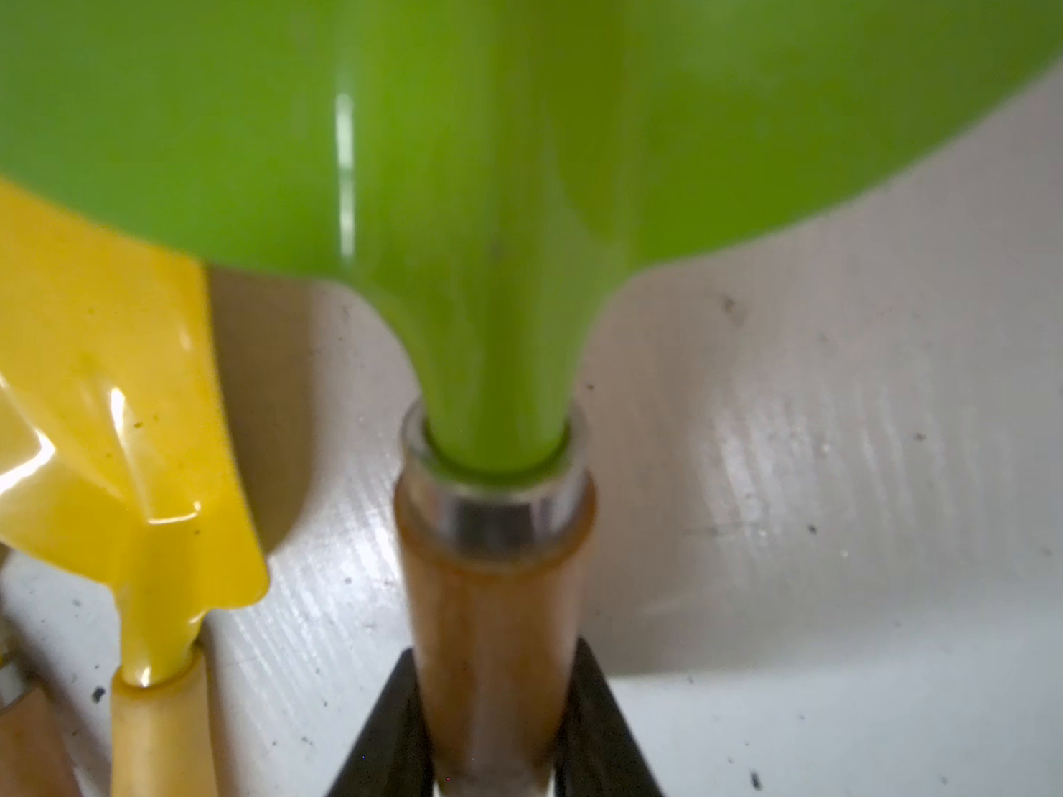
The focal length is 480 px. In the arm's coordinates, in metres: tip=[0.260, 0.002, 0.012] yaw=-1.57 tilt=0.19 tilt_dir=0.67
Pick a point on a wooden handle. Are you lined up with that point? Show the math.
Wooden handle: pixel (2, 784)
Where the gripper would land: (487, 674)
Offset right in the image: about -0.115 m
Offset up in the image: about -0.040 m
Image right, in the arm's axes = (cos(yaw), sin(yaw)) = (cos(-1.57), sin(-1.57)) = (0.001, -1.000)
Image up, in the arm's axes = (-sin(yaw), cos(yaw)) = (1.000, 0.001)
Move = offset right * image right + offset up * image up = -0.115 * (0.001, -1.000) + (-0.040) * (1.000, 0.001) = (-0.040, 0.115) m
Target = tip + move = (0.260, 0.002) + (-0.040, 0.115) = (0.220, 0.117) m
Distance to move = sqrt((-0.040)^2 + 0.115^2) = 0.122 m
Lined up (within 0.02 m)? 0.122 >= 0.02, so no
